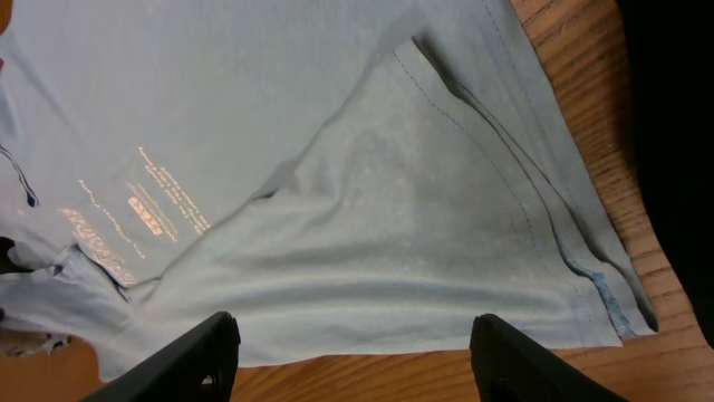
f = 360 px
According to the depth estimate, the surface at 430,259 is 8 inches from the camera.
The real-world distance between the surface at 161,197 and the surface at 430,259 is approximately 9 inches.
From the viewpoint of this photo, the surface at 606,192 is 6 inches away.
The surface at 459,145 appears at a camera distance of 7 inches.
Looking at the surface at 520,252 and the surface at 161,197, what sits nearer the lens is the surface at 520,252.
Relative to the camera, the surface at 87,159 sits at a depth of 13 inches.
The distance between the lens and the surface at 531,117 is 6 inches.
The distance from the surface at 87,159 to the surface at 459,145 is 13 inches.
